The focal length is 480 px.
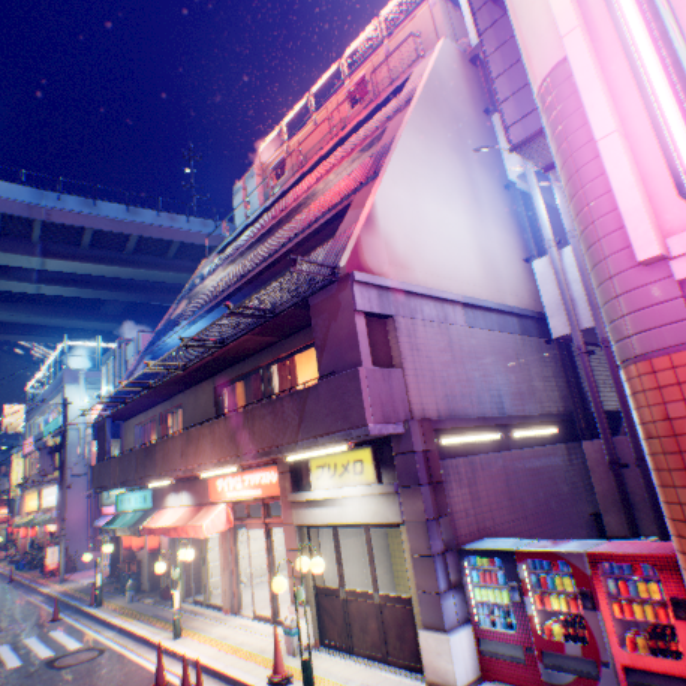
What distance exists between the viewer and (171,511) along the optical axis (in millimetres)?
16629

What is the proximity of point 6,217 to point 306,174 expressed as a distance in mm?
26838

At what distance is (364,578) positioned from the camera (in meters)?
12.4

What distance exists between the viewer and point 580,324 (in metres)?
11.7

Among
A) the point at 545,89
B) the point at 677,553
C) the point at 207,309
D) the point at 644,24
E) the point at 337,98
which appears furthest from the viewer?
the point at 337,98

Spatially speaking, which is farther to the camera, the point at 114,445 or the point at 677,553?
the point at 114,445

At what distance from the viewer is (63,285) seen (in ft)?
140

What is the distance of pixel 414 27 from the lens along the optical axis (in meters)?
18.1

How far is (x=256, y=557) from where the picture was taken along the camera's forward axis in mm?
19482

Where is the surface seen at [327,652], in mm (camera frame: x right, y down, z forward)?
(-355, 6546, 10290)

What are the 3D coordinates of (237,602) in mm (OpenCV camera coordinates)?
(-3210, 7815, 14480)

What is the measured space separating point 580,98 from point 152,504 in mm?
18502

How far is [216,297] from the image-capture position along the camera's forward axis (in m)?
18.0

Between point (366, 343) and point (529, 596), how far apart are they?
487cm

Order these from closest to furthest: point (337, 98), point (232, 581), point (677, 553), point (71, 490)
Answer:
point (677, 553) < point (232, 581) < point (337, 98) < point (71, 490)

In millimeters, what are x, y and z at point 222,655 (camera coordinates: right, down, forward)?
(-2776, 7124, 10989)

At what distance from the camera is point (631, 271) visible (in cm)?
633

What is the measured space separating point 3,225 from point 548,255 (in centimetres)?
3892

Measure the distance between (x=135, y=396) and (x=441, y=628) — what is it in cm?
1406

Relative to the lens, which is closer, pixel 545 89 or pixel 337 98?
pixel 545 89

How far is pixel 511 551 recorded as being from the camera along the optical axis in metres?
7.96

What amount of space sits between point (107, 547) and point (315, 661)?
12.2m

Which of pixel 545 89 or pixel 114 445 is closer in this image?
pixel 545 89
